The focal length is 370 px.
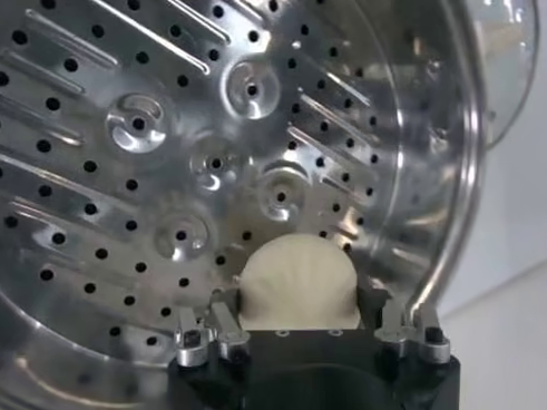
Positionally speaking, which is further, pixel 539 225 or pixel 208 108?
pixel 539 225

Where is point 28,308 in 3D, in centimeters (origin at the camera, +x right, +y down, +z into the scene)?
(-14.4, 6.1, 21.7)

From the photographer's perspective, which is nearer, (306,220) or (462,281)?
(306,220)

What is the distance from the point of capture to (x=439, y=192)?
238mm

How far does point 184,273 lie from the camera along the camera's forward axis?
9.73 inches

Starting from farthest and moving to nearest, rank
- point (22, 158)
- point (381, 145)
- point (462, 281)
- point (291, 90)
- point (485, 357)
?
1. point (462, 281)
2. point (485, 357)
3. point (381, 145)
4. point (291, 90)
5. point (22, 158)

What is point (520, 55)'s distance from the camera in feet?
1.621

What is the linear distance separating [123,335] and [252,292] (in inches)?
3.76

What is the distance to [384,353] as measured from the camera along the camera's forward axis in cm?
14.7

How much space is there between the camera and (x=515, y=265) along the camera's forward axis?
0.568 m

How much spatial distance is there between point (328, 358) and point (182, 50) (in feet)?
0.608

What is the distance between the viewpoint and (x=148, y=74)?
21.5 centimetres

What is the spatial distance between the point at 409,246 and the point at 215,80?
0.169 metres

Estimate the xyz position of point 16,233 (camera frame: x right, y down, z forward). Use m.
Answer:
(-0.145, 0.016, 0.208)

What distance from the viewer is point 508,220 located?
54.4cm

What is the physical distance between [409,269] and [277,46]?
0.171 metres

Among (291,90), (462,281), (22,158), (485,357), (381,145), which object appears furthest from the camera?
(462,281)

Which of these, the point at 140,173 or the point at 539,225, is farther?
the point at 539,225

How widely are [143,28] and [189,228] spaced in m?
0.121

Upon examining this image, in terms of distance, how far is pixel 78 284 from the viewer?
22.6cm

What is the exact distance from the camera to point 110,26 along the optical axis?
204mm

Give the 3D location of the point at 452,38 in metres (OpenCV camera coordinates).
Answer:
(0.102, -0.094, 0.205)

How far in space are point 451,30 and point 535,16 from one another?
41.7 cm
